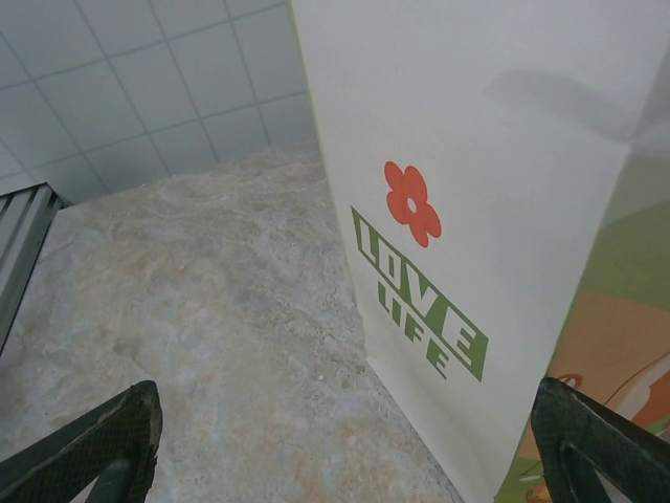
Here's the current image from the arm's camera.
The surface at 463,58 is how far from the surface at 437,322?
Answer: 8.5 cm
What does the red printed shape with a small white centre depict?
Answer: It depicts a flower.
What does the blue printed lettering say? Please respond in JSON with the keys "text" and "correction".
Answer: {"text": "LOVE LIFE", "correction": "The lettering is green and white, not blue."}
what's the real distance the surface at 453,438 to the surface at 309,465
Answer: 9.2 cm
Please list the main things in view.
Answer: Printed package, stone-patterned surface, white tiles, ridged grey object, black gripper fingers
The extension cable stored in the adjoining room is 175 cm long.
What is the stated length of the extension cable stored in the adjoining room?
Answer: The extension cable is stated to be 175 cm long.
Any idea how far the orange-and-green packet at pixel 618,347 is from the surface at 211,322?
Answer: 26.7 cm
